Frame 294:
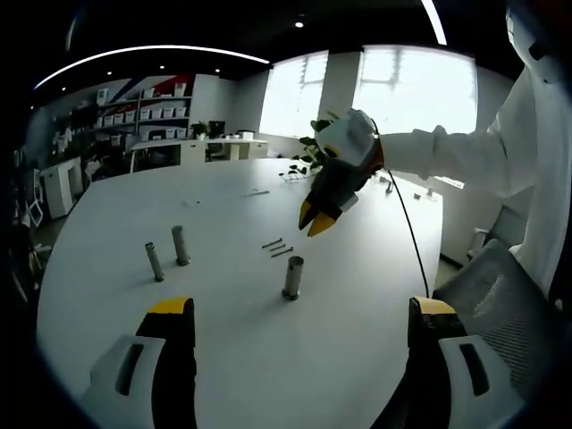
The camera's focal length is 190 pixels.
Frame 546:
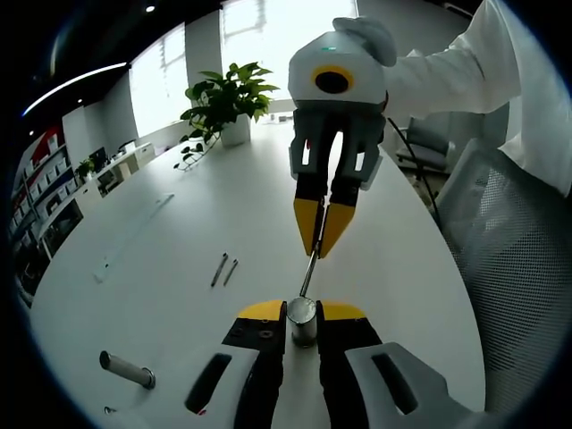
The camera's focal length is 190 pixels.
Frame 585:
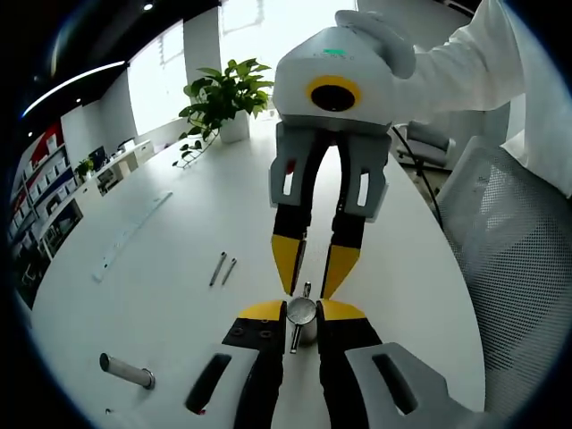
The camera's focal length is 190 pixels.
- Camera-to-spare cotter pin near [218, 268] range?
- 21.6 cm
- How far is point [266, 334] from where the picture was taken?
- 7.0 cm
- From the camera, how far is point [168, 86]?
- 196.1 cm
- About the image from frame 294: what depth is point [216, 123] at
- 312.9 cm
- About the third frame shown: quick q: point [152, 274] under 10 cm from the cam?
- Nope
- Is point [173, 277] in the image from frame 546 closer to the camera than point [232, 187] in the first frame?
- Yep
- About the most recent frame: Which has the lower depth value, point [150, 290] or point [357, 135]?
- Point [357, 135]
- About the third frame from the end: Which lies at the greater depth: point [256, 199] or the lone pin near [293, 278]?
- Point [256, 199]
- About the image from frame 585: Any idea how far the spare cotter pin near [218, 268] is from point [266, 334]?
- 17.0 cm
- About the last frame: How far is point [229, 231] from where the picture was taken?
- 27.3 cm
